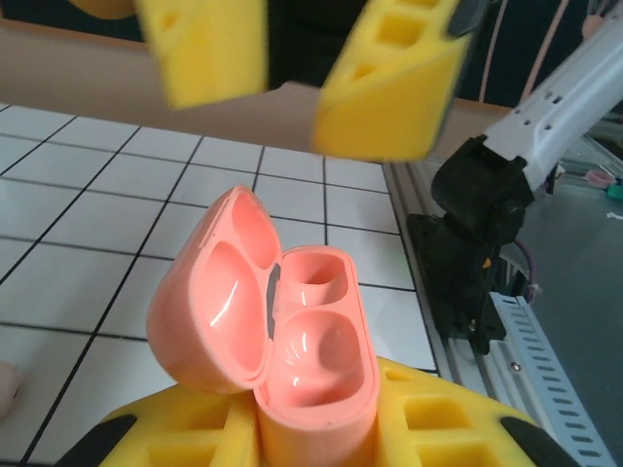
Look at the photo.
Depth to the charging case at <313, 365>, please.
The charging case at <313, 365> sits about 7.2 cm away.

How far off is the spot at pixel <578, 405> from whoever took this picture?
The camera is 34.3 cm from the spot at pixel <578, 405>.

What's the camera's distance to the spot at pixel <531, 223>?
Around 59.0 cm.

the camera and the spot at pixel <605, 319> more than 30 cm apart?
Yes

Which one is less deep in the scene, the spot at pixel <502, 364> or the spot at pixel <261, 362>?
The spot at pixel <261, 362>, it seems.

